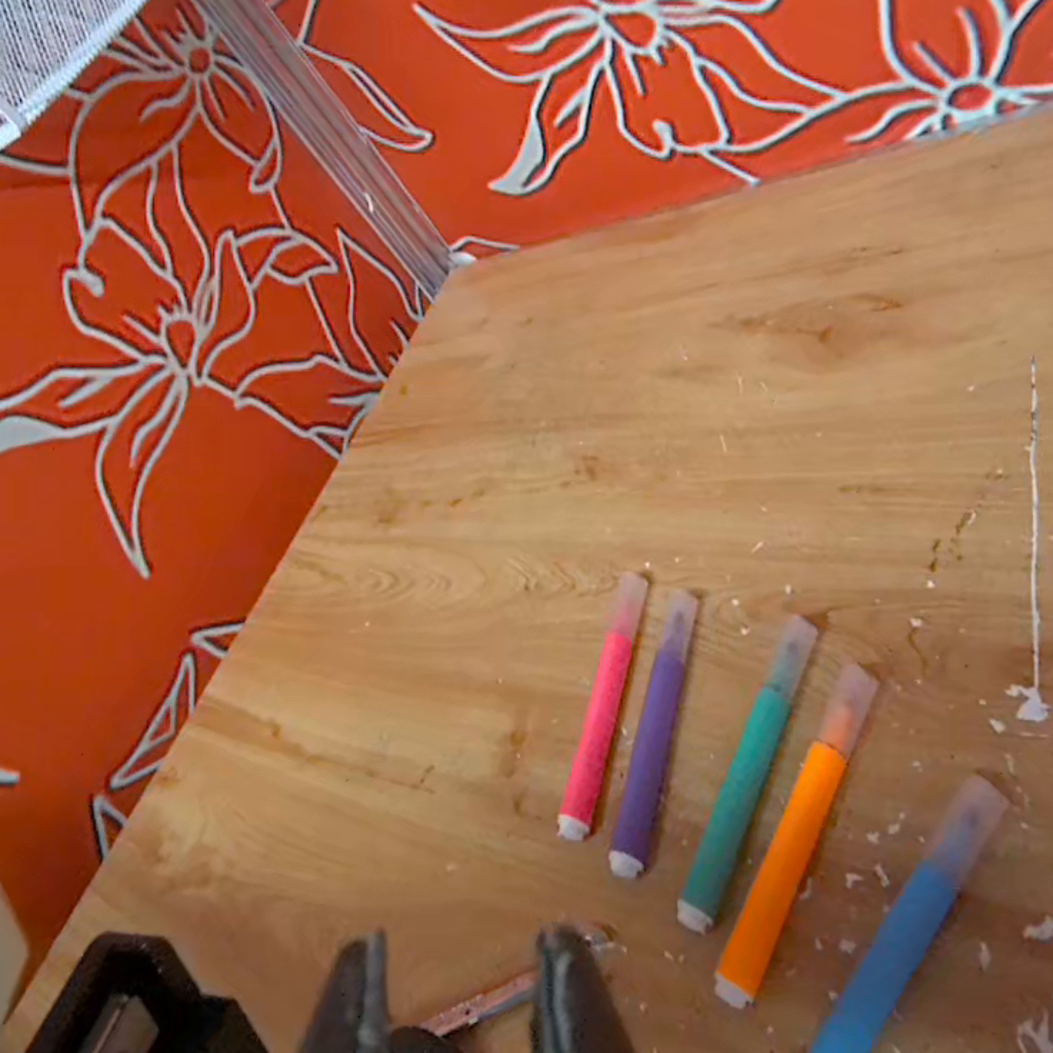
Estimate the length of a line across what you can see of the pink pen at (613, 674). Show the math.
True span ≈ 13.6 cm
Opposite edges: (571, 839), (639, 575)
Span in pixels = sqrt((639 - 571)^2 + (839 - 575)^2) = 273 px
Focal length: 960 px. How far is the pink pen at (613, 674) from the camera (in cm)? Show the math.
Distance from the camera = focal length * true span / span in pixels = 960 * 13.6 / 273 = 47.8 cm
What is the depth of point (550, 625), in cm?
55.1
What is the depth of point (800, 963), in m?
0.358
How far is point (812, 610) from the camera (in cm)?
44.9
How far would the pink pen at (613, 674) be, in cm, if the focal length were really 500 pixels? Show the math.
Distance from the camera = focal length * true span / span in pixels = 500 * 13.6 / 273 = 24.9 cm
